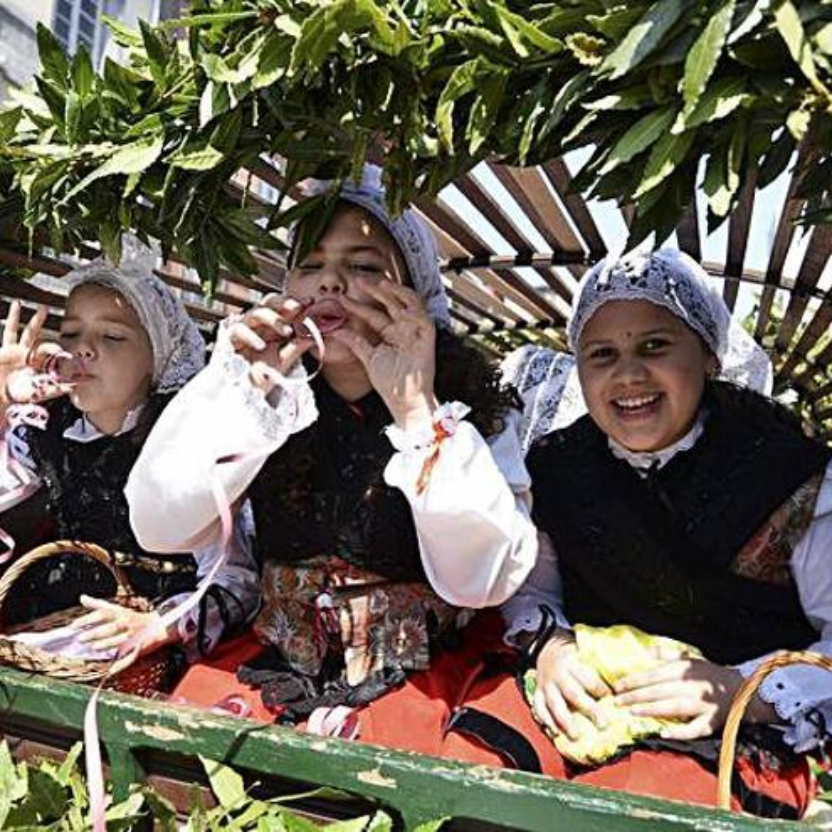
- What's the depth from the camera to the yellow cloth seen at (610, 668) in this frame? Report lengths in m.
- 1.45 meters.
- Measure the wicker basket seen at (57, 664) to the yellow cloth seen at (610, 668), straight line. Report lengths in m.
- 0.63 meters.
